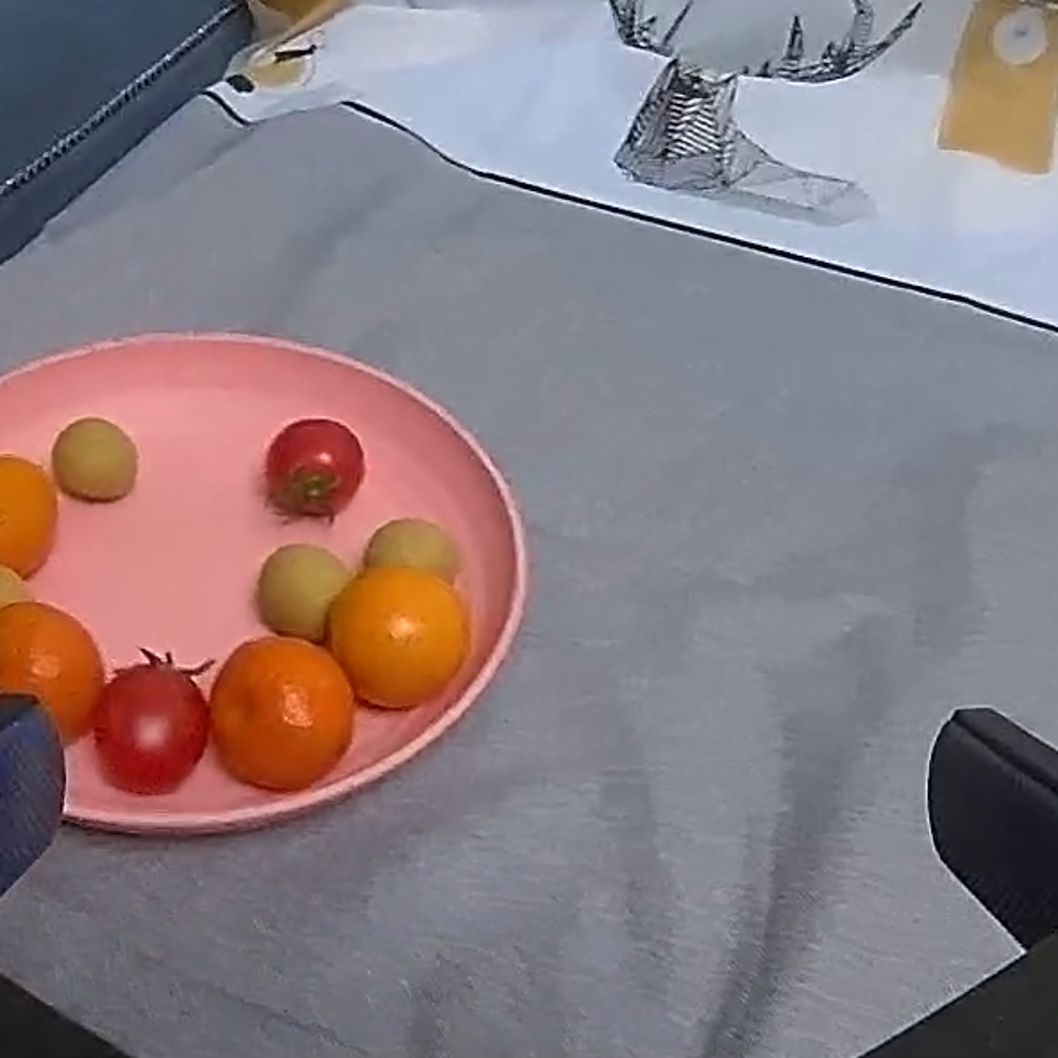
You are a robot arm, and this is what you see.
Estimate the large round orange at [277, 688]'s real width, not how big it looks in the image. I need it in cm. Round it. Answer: Approximately 4cm.
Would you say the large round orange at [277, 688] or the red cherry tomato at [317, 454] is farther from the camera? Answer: The red cherry tomato.
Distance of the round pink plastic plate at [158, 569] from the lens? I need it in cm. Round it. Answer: Approximately 38cm.
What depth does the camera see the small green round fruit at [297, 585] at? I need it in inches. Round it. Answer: Approximately 14in.
